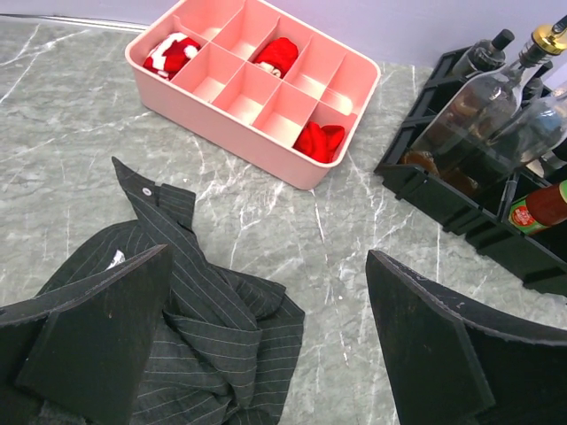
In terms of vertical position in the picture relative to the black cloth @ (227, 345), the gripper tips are further up.
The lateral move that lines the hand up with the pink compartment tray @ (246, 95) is 5.5 cm left.
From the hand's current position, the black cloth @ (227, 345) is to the left.
